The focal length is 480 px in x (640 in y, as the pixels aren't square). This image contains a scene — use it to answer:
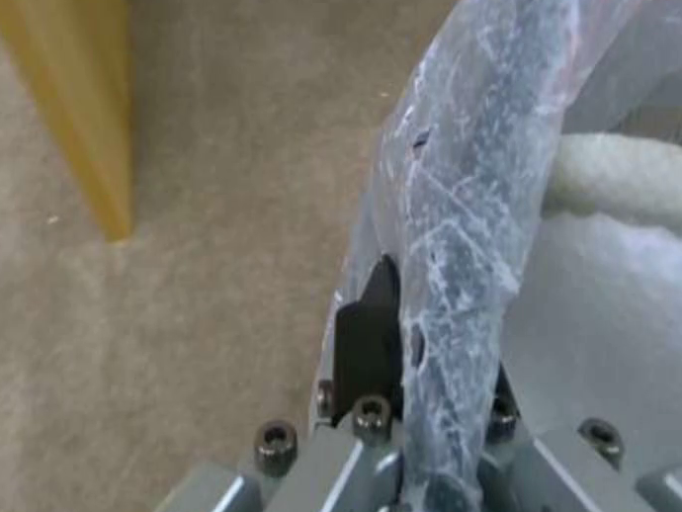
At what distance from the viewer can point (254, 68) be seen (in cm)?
59.5

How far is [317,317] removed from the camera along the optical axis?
0.442 metres

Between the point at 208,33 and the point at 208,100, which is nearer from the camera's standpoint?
the point at 208,100

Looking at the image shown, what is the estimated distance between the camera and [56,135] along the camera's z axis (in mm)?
399

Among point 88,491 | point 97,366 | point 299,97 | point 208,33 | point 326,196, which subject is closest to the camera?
point 88,491

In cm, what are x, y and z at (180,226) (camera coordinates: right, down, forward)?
(-15.9, -2.1, 49.1)

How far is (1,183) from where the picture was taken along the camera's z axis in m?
0.528

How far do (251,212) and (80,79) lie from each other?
17.1 centimetres

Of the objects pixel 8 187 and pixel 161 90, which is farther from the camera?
pixel 161 90

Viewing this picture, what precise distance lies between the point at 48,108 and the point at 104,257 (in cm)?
12.8

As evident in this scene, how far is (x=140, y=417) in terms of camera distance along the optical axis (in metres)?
0.403

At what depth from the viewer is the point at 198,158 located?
0.532 metres

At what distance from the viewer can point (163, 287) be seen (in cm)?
46.0

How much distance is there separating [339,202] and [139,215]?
203 mm

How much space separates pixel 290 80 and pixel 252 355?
0.273 m

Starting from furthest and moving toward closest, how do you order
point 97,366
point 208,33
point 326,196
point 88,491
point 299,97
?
point 208,33 > point 299,97 > point 326,196 > point 97,366 > point 88,491

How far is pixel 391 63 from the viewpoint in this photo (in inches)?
23.41

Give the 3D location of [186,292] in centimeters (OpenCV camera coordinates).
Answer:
(-14.4, 2.6, 45.7)

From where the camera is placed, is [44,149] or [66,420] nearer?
[66,420]

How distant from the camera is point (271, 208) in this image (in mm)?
499

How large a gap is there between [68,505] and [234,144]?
306 millimetres

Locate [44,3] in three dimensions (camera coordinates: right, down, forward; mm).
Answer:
(-228, -146, 388)

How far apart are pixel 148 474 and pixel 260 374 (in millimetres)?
106
